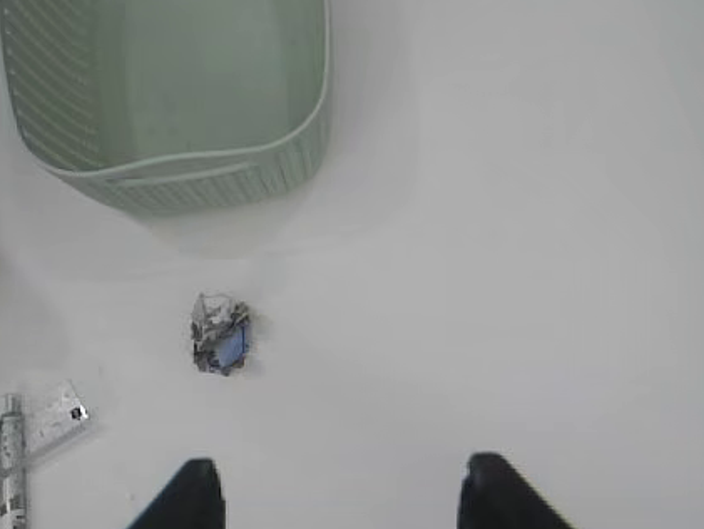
fingertips to the basket at (169,59) along approach axis: 0.41 meters.
finger alignment to the basket at (169,59): Left by 0.09 meters, then up by 0.01 meters.
